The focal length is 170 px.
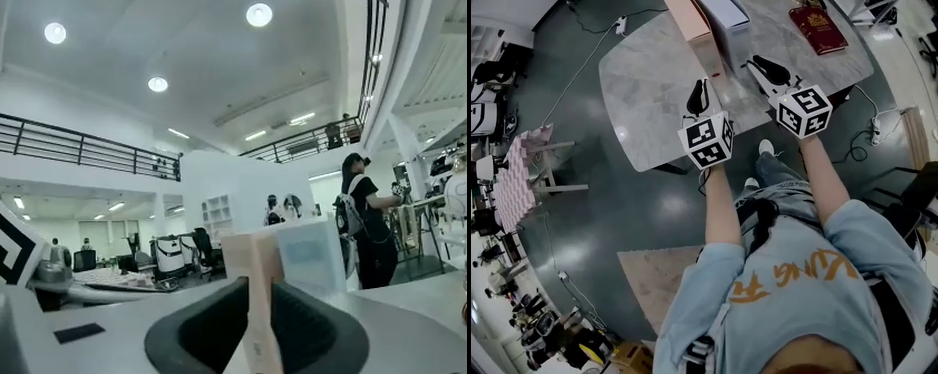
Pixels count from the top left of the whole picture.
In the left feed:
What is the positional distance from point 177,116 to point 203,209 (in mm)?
4118

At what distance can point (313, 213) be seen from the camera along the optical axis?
3.319 metres

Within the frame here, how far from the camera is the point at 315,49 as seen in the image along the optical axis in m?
4.179

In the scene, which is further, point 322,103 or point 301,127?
point 301,127

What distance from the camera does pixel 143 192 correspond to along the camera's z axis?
4510mm

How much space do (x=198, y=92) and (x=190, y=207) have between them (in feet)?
13.650

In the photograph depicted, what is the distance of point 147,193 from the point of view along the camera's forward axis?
4.633 metres

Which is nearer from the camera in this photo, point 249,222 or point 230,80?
point 249,222

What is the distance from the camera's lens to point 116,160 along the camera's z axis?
417.9 cm

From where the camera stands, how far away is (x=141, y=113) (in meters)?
5.102

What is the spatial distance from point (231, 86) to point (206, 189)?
3.943 m

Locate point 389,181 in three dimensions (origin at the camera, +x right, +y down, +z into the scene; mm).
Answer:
(5142, -259, 4173)

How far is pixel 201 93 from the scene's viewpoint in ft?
19.334

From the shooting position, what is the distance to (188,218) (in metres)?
4.994

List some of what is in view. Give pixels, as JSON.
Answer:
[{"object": "pink box", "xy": [250, 254]}]

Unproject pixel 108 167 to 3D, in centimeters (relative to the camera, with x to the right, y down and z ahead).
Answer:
(-311.0, -49.1, 379.2)

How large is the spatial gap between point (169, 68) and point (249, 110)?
12.008ft

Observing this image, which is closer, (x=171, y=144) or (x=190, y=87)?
(x=190, y=87)
